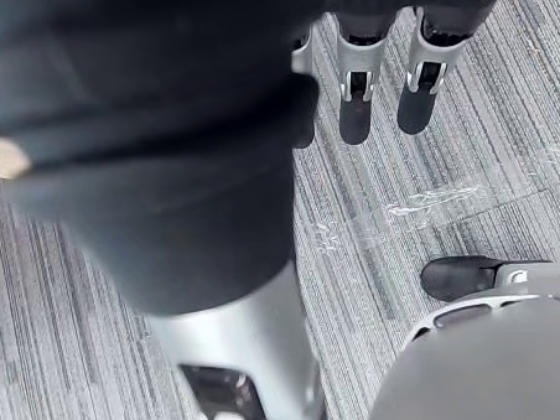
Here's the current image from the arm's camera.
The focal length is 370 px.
Question: Please estimate how far the surface at (455, 0) lies from the surface at (124, 382). Give it in cm. No need to be exact. Number only.
Answer: 88

Question: Find the depth of the surface at (475, 143). Give it in cm. No need to be exact. Number only.
Answer: 55

Question: what depth is the surface at (455, 0) at
Give it in cm. No need to be exact. Number only.
Answer: 8

Question: what's the real distance the surface at (385, 317) to the surface at (501, 21)
Give it in cm. No need to be exact. Number only.
Answer: 49

Question: For the surface at (124, 382) and the surface at (385, 317), whose distance to the camera is larger?
Answer: surface at (124, 382)

Question: With the surface at (491, 227) as zero, what's the depth of the surface at (16, 234)? Give it in cm. No need to be exact. Number only.
Answer: 43

Question: How far back from the lens is the surface at (501, 21)? Give it in cm. No need to be exact. Number only.
Answer: 55

